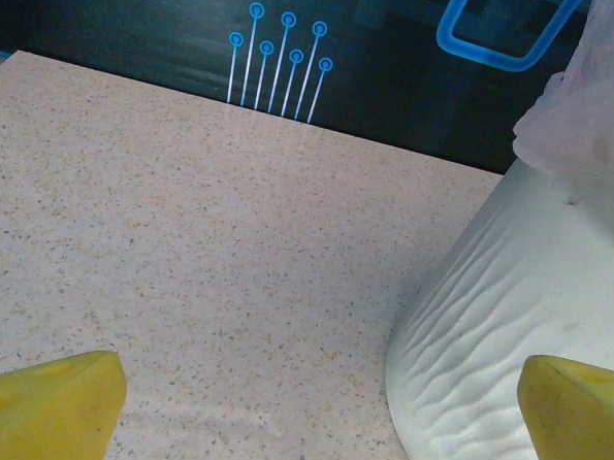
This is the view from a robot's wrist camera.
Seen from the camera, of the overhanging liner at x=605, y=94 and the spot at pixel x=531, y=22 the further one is the spot at pixel x=531, y=22.
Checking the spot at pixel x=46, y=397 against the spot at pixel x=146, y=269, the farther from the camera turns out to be the spot at pixel x=146, y=269.
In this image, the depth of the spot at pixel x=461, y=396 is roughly 236 mm.
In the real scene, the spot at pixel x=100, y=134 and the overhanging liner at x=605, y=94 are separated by 451 mm, point to point.
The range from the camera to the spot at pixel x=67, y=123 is 438 mm.
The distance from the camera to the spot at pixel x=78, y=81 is 484 mm.
